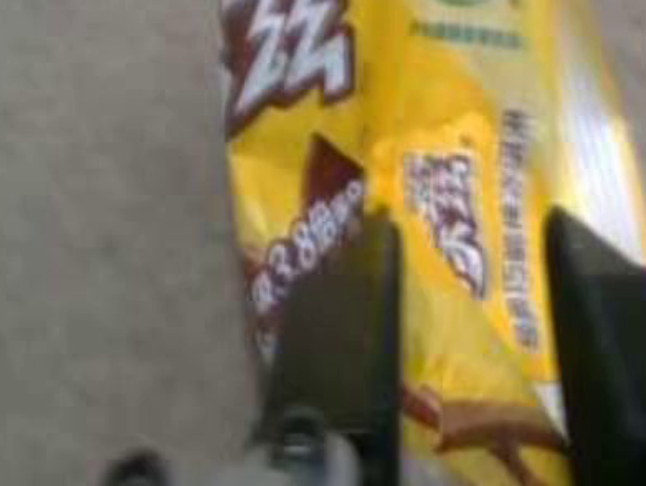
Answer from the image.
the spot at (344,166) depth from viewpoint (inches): 5
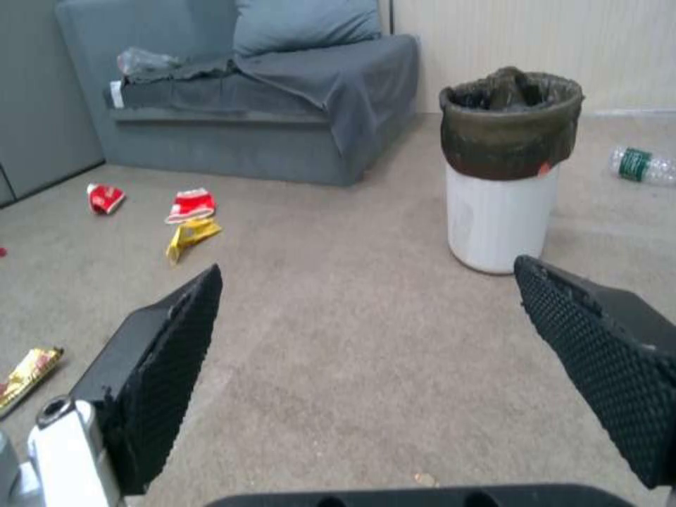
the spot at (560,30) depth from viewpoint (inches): 54
